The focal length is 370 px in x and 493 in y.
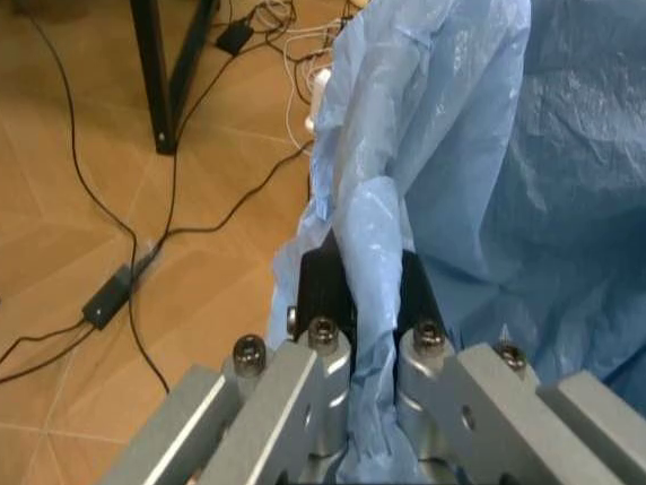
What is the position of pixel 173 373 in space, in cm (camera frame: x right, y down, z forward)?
(-34.8, 22.9, 85.5)

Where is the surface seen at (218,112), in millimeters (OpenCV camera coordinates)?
(-368, -344, 1298)

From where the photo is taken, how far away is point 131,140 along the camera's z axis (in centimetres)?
117.2

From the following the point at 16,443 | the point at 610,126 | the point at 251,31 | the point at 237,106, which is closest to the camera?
the point at 610,126

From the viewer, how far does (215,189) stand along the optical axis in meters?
1.134

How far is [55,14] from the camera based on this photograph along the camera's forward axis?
1415mm

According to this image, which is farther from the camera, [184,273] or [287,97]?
[287,97]

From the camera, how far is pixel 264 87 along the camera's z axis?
1403 mm

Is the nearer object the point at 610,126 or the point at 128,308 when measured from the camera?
the point at 610,126

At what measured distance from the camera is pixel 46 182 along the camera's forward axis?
1048 millimetres

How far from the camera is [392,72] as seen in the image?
10.8 centimetres

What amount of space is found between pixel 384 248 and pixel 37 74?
5.172 ft

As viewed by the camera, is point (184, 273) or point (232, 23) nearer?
point (184, 273)

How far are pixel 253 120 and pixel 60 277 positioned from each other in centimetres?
69.0

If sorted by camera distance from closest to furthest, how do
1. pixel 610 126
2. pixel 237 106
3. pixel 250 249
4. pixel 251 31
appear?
pixel 610 126, pixel 250 249, pixel 237 106, pixel 251 31

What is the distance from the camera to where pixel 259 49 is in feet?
4.984

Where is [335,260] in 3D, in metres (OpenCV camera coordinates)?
(0.004, 0.004, 0.106)

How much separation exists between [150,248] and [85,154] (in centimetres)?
35.7

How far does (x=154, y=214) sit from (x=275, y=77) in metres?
0.649

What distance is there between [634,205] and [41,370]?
1030 millimetres

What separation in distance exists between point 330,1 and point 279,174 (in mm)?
960

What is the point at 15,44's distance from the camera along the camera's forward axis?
129.7 centimetres

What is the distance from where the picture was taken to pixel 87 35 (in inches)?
54.44
